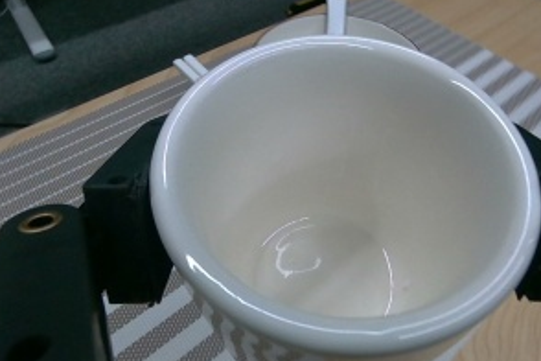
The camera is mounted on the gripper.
For a two-finger grasp, how wide is the empty cup?
7.0 cm

